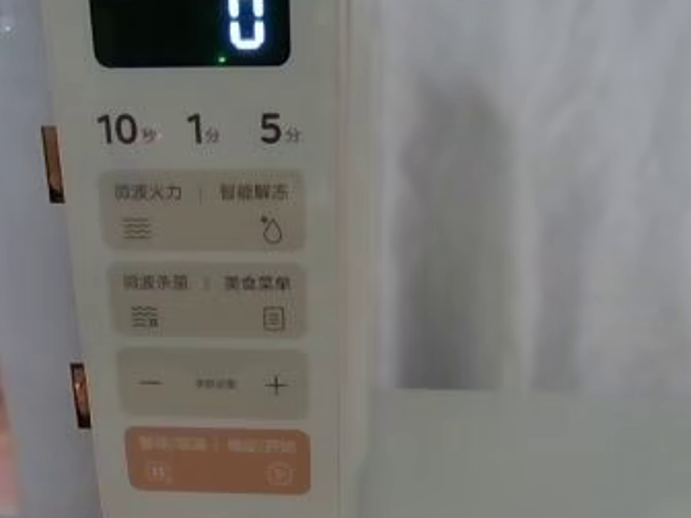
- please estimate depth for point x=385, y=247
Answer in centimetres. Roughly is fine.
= 60
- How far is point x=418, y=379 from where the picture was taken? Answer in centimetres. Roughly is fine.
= 62
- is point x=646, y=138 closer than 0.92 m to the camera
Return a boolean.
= True
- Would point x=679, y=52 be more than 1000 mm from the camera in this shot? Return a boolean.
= False
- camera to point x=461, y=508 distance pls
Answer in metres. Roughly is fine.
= 0.39
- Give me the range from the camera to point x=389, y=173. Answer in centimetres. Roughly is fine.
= 59
